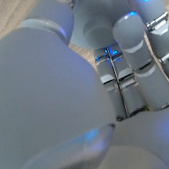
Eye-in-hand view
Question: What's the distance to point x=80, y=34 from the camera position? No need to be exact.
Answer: approximately 0.14 metres

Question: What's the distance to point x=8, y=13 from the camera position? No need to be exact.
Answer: approximately 0.14 metres

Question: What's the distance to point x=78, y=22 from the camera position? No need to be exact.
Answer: approximately 0.13 metres

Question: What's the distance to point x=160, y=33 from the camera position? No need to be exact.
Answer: approximately 0.10 metres

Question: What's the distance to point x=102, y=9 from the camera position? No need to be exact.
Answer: approximately 0.13 metres

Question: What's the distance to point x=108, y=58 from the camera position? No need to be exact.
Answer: approximately 0.14 metres

